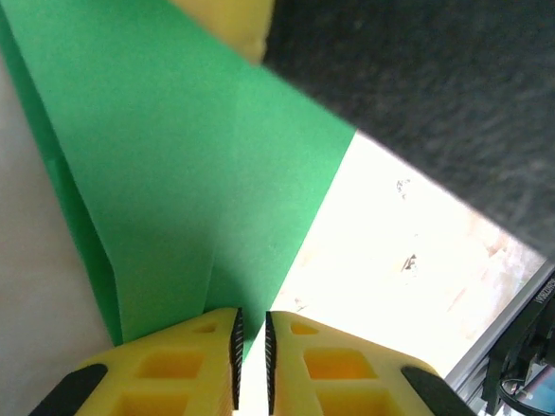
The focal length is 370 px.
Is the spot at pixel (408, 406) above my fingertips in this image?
no
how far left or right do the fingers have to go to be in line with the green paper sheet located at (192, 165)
left by 1.2 cm
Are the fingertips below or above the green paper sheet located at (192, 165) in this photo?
below
